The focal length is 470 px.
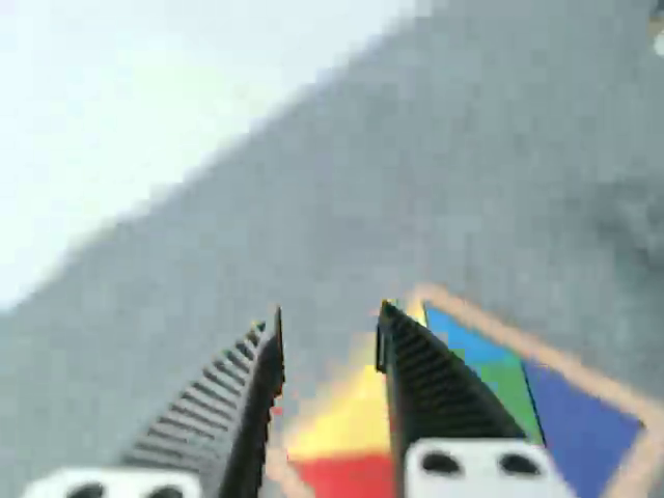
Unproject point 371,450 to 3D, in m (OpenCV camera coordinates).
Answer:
(0.017, 0.081, 0.190)

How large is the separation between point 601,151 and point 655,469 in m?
0.18

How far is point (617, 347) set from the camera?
198 millimetres

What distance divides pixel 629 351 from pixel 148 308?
0.877 feet

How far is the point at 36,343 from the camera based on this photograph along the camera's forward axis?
0.32 m

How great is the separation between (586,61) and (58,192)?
42.5 centimetres

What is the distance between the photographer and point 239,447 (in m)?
0.08

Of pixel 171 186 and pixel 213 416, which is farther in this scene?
pixel 171 186

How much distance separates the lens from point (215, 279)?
0.992 feet

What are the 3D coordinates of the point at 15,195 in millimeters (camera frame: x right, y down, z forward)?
(-261, -45, 389)

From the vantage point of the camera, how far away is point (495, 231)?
0.26 m

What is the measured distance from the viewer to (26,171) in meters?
0.39

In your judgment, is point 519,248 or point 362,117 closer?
point 519,248

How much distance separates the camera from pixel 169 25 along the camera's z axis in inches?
15.97

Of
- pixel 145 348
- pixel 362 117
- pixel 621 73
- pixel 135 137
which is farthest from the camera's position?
pixel 135 137

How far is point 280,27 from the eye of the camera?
1.501 feet

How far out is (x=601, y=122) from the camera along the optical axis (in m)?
0.28

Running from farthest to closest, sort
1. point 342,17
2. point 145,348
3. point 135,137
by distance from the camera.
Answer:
point 342,17 > point 135,137 > point 145,348

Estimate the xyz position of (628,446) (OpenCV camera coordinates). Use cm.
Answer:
(10.6, 7.0, 16.7)

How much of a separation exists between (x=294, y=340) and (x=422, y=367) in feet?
0.51

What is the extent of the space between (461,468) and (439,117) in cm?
30.0

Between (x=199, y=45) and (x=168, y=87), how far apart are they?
4.8 centimetres
